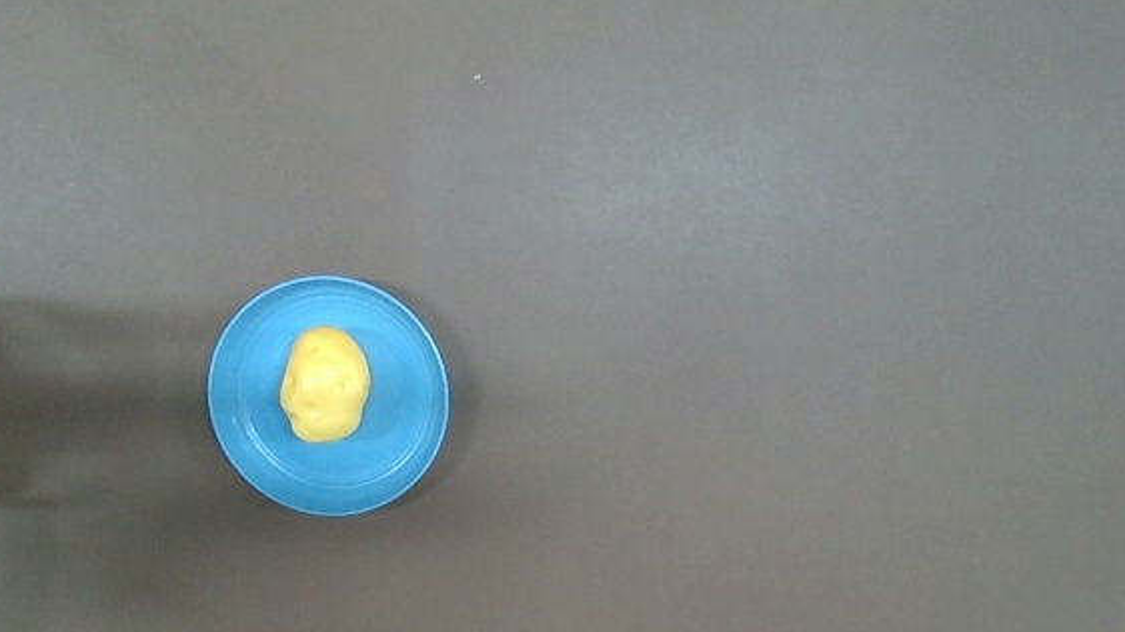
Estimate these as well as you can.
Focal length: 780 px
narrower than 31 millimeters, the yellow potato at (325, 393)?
no

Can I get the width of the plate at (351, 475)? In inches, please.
7.8

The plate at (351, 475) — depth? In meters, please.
0.648

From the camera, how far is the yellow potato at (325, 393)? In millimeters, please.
592

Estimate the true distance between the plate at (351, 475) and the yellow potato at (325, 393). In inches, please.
3.5

